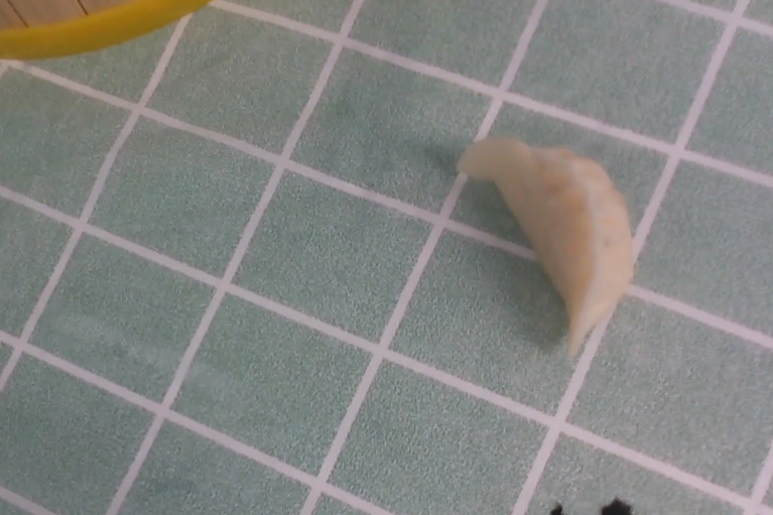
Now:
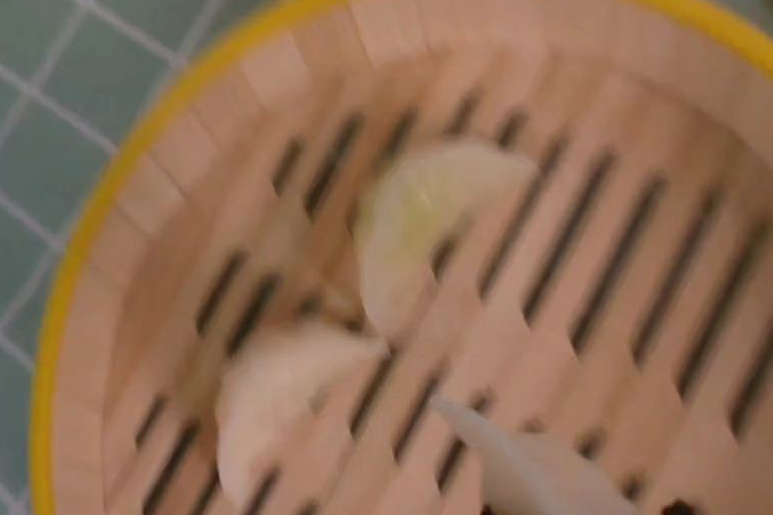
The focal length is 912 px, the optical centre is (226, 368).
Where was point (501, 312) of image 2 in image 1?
out of view
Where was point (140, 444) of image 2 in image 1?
out of view
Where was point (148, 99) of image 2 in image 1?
out of view
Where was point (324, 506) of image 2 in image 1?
out of view
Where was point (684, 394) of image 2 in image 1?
out of view
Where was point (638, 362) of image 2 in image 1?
out of view
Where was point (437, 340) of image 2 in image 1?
out of view
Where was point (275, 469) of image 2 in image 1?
out of view
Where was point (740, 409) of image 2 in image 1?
out of view
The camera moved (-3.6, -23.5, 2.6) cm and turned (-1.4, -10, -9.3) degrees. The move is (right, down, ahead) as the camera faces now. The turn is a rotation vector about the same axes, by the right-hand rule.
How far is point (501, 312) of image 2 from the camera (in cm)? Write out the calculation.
Same point in image 1: out of view, so can't triangulate
Depth by eye ≈ 26.0 cm
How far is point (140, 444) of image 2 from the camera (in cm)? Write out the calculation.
Same point in image 1: out of view, so can't triangulate
Depth by eye ≈ 27.6 cm
